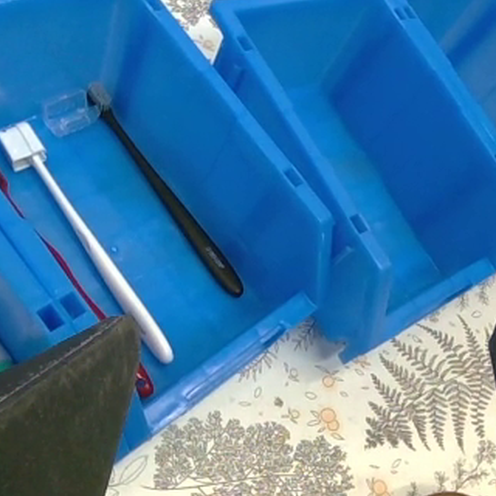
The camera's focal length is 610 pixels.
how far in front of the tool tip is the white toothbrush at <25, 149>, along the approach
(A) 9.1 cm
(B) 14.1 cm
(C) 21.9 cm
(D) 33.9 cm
(C) 21.9 cm
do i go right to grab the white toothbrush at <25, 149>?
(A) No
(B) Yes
(A) No
